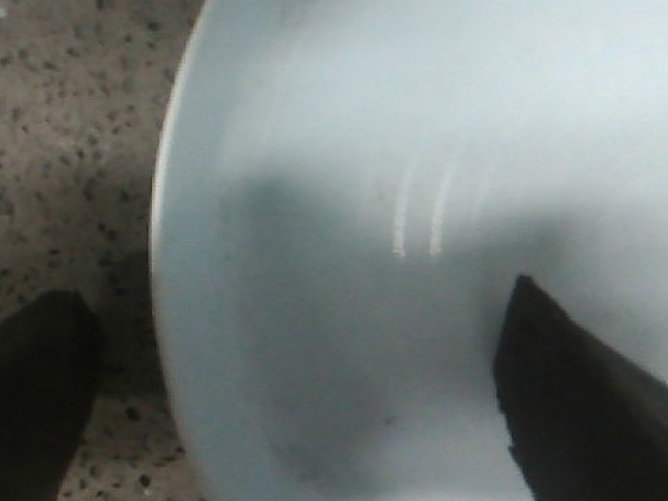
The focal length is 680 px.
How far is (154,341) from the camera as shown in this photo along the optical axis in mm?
127

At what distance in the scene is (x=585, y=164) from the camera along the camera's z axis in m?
0.125

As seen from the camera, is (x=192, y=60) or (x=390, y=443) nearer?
(x=192, y=60)

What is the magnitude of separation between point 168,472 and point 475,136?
0.281 feet

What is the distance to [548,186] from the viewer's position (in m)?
0.126

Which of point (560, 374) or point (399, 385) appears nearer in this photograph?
point (560, 374)

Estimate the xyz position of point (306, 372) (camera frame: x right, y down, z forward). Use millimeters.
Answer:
(-5, 22, 127)

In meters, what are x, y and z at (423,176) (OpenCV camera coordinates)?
(0.016, -0.014, 0.125)

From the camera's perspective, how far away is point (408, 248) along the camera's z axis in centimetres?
12.7

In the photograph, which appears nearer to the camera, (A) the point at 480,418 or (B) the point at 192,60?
(B) the point at 192,60

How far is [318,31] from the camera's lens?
11.4cm

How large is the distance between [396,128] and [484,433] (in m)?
0.060

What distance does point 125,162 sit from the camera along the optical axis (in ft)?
0.402

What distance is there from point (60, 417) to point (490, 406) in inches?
3.00

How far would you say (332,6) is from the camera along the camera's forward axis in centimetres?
11.3

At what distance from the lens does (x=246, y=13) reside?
0.108 meters

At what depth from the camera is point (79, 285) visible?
0.414 ft

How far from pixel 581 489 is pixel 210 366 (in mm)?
60

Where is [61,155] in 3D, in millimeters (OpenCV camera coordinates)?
(-50, -17, 122)

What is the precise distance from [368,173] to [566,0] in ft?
0.152

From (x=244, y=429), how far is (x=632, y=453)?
2.53 inches
